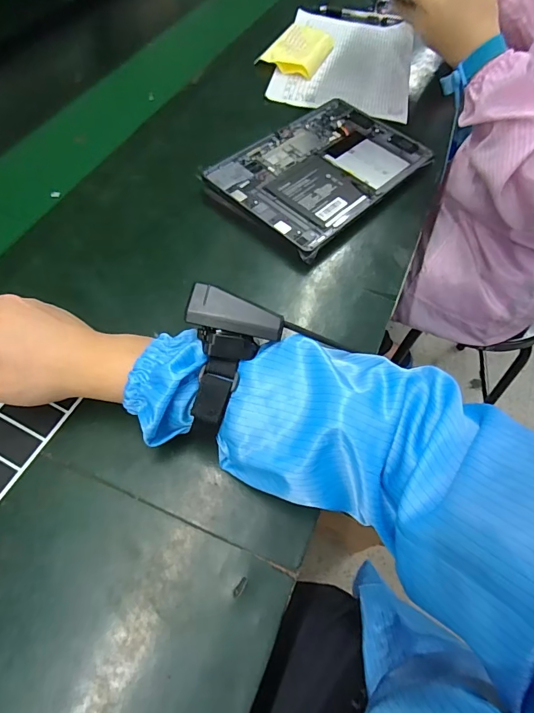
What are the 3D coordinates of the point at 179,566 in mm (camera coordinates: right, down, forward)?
(-62, 147, 283)

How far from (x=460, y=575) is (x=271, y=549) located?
0.139 metres

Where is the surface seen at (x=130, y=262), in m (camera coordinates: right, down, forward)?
(-0.143, -0.098, 0.422)

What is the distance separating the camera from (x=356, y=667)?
1.254ft

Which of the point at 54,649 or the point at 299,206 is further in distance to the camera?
the point at 299,206

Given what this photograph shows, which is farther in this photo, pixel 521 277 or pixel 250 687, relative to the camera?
pixel 521 277

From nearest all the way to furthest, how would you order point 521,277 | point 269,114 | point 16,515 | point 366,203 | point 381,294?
point 16,515 < point 381,294 < point 366,203 < point 269,114 < point 521,277

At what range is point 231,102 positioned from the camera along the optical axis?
22.62 inches

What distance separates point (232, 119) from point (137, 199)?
0.193m

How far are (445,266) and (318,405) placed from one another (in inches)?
19.57

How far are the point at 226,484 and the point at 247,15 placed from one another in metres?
0.808

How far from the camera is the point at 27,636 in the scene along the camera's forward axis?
25.6 centimetres

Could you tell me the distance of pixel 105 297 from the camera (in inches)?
15.39

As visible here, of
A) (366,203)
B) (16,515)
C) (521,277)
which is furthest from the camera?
(521,277)

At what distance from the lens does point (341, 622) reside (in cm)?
42.7

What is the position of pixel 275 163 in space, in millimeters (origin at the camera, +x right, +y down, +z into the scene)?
(10, -234, 492)

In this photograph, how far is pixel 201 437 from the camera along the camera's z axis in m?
0.328

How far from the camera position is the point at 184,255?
0.432 m

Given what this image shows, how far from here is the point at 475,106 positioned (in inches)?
17.51

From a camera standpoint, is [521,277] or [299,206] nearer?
[299,206]

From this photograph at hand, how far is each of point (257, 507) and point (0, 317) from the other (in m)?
0.227

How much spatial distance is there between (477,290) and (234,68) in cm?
51.6

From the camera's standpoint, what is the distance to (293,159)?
1.630 feet
